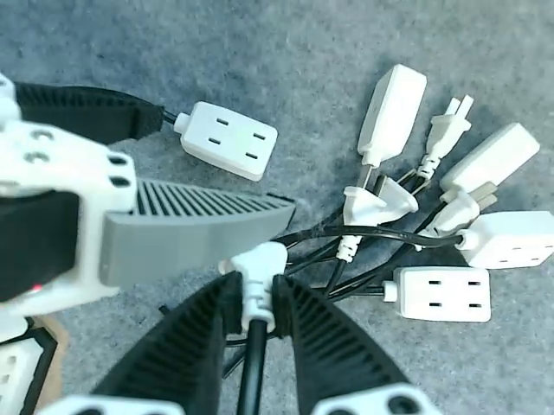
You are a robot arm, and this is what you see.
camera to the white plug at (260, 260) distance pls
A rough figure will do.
~5 in

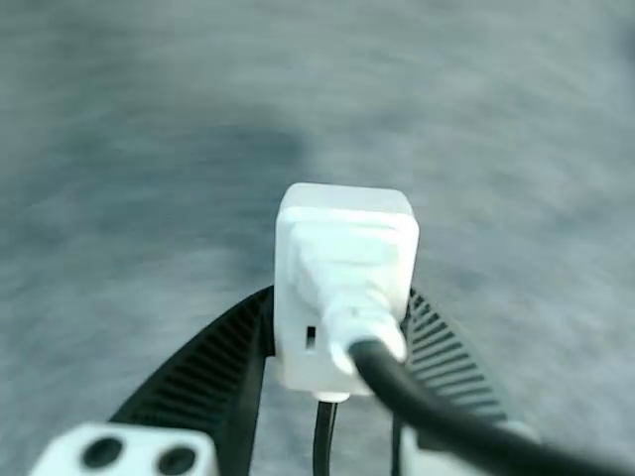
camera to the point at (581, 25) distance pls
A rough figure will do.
~5 in

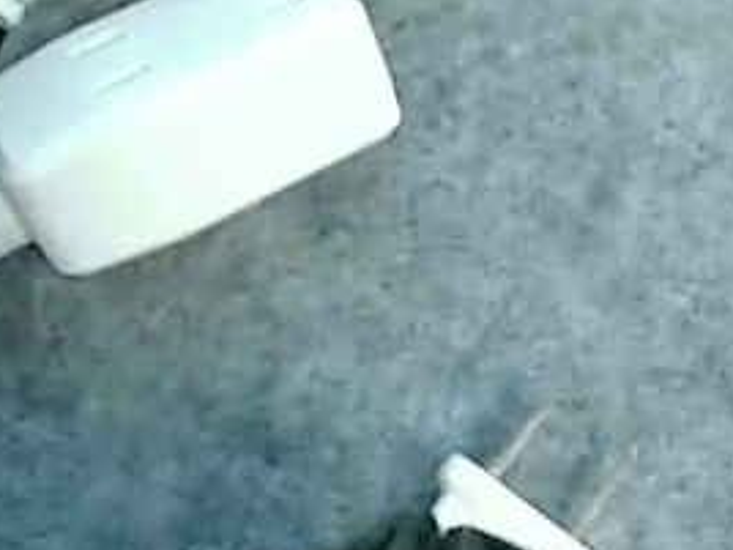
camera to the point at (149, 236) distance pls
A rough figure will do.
~6 in

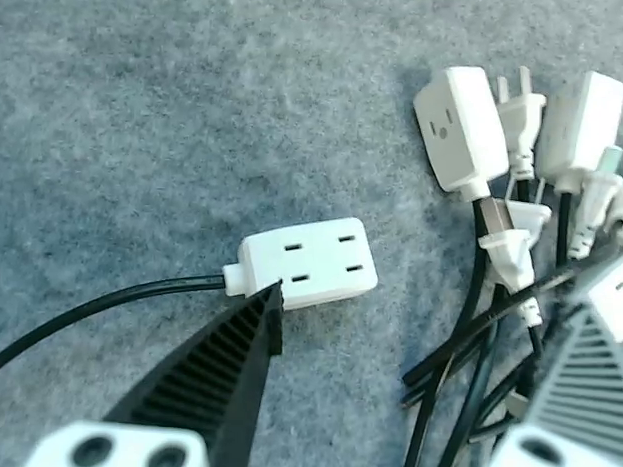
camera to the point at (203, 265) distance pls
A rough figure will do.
~8 in

